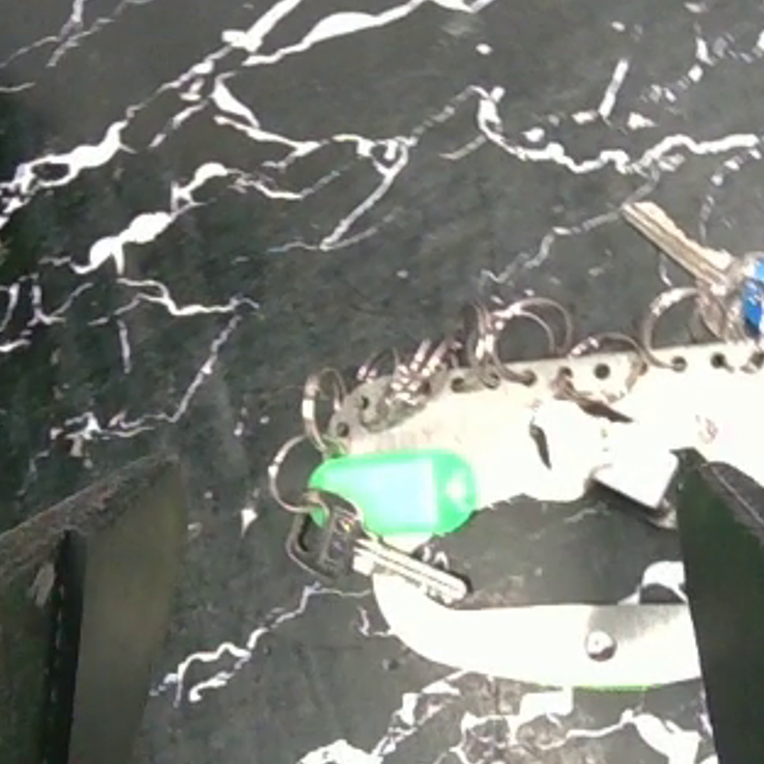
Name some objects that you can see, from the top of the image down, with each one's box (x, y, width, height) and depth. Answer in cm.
- silver key: [620, 200, 117, 90]; 28.0 cm
- green key tag: [308, 449, 170, 88]; 28.4 cm
- silver key: [351, 532, 120, 71]; 28.9 cm

